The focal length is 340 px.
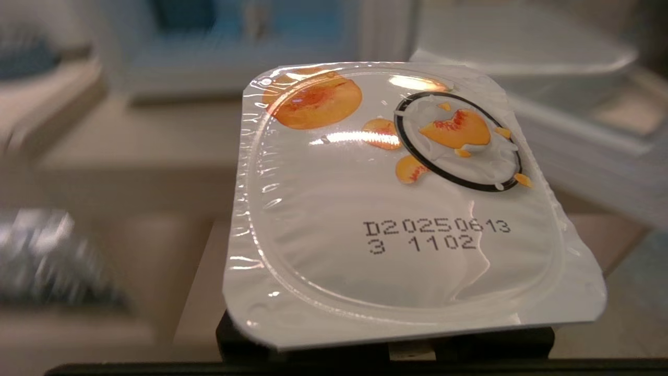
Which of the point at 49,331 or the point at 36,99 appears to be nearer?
the point at 36,99

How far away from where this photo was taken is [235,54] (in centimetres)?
52.0

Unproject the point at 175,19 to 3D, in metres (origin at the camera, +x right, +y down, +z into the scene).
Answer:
(-0.264, -0.276, 0.555)

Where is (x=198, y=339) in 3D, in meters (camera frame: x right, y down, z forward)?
(-0.309, 0.337, 0.755)

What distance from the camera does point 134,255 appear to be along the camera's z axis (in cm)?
61.4

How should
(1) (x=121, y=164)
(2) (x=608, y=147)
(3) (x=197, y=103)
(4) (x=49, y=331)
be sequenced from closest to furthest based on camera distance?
(2) (x=608, y=147) < (1) (x=121, y=164) < (3) (x=197, y=103) < (4) (x=49, y=331)

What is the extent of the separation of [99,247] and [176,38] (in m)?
0.359

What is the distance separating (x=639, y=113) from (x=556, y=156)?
0.981 feet

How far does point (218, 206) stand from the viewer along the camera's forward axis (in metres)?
0.441

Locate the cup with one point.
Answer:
[412, 198]

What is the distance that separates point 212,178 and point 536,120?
1.180 feet

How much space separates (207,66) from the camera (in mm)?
488

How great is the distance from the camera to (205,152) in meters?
0.420

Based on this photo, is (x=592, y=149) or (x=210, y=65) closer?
(x=592, y=149)

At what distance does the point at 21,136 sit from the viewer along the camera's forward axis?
1.302 feet

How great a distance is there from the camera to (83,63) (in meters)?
0.632

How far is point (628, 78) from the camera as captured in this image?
1.681 feet

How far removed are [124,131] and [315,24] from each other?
34.3 cm
